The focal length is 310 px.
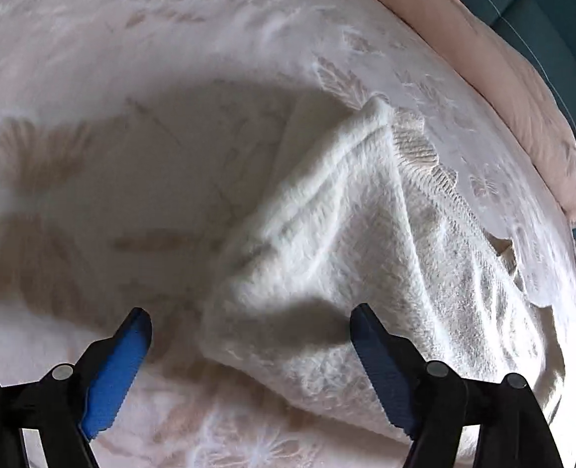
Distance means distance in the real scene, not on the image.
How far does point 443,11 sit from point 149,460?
1.038 m

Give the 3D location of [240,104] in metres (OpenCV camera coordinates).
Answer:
(-0.031, -0.090, 0.197)

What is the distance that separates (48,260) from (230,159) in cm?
11.5

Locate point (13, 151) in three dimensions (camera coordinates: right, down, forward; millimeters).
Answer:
(-142, -43, 106)

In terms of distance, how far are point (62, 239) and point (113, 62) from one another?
0.421ft

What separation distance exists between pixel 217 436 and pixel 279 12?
397mm

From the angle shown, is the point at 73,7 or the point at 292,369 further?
the point at 73,7

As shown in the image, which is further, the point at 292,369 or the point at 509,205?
the point at 509,205

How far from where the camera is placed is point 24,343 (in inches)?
3.37

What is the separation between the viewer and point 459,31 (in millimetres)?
640

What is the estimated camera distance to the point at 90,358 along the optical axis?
7.0 centimetres

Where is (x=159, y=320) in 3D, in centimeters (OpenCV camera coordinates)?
(-5.6, 3.9, 12.3)

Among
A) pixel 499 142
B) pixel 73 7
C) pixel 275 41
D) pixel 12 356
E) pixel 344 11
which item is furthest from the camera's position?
pixel 499 142

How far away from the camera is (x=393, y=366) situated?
81 mm

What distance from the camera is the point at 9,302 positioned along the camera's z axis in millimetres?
88

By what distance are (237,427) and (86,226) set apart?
0.118m

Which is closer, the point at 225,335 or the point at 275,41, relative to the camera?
the point at 225,335

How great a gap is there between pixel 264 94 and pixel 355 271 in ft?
0.480

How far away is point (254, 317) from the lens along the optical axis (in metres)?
0.125

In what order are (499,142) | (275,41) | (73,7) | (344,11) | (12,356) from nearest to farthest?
(12,356), (73,7), (275,41), (344,11), (499,142)

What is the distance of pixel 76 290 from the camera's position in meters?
0.107

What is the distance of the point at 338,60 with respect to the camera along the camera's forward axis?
305mm

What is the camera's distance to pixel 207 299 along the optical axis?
136 millimetres
